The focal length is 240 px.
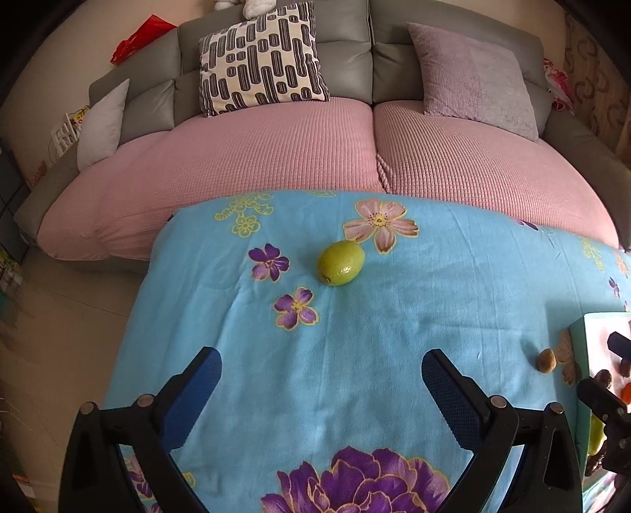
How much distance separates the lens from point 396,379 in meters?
0.186

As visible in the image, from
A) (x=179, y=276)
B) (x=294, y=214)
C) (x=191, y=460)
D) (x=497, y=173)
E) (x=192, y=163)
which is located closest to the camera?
(x=191, y=460)

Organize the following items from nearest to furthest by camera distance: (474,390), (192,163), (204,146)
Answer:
(474,390), (192,163), (204,146)

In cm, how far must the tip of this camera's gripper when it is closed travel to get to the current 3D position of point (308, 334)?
8.3

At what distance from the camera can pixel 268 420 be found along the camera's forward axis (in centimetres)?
17.1

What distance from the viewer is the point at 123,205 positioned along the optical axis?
42.6 centimetres

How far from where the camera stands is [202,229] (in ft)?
0.943

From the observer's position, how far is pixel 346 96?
62.6 centimetres

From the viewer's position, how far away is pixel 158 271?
10.00 inches

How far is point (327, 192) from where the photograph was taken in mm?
313

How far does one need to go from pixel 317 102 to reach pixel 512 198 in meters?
0.542

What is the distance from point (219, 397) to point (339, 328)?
125 millimetres

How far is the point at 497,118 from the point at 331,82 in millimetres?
516

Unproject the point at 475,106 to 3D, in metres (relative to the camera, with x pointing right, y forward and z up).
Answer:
(0.418, 0.424, 0.460)

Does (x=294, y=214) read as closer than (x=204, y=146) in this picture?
Yes

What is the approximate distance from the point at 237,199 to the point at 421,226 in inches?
9.83

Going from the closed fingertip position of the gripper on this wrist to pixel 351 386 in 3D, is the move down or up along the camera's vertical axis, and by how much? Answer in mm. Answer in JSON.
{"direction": "down", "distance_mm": 55}

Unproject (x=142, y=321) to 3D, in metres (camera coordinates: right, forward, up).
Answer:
(-0.201, 0.218, -0.048)

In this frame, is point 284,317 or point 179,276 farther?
point 179,276

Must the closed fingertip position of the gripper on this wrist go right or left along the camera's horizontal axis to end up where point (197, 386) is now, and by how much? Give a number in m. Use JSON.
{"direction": "left", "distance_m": 0.048}

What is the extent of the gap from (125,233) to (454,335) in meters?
0.670

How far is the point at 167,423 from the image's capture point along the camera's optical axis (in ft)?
0.184

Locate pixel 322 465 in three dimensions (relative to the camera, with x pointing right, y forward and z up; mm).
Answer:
(2, 149, -147)

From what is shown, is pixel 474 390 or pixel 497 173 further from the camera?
pixel 497 173

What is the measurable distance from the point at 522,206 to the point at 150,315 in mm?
584

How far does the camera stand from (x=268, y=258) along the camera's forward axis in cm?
25.6

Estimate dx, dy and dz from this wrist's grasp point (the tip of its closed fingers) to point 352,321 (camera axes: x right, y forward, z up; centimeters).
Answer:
(3.0, 8.6, -0.4)
